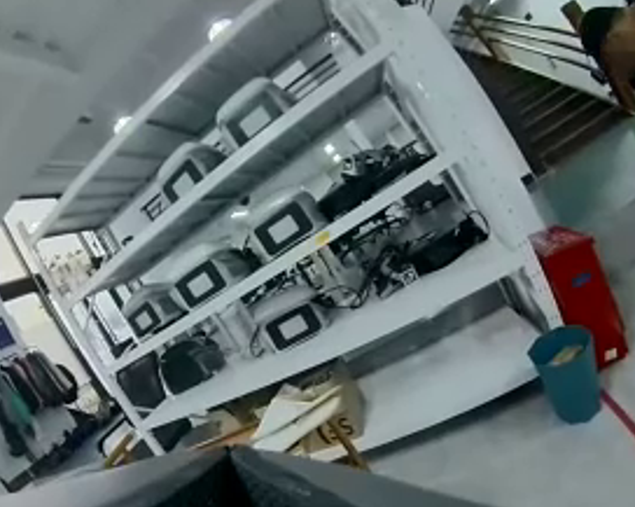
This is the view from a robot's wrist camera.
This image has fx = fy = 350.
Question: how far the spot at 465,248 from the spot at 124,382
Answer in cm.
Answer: Best guess: 230 cm.

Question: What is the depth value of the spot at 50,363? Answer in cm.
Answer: That's 370 cm.

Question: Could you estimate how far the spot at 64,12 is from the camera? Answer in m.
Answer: About 1.51 m from the camera.

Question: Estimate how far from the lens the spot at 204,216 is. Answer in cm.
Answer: The spot at 204,216 sits about 190 cm away.

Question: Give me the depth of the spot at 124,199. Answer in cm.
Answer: 202 cm or so.

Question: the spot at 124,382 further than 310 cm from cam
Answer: No.

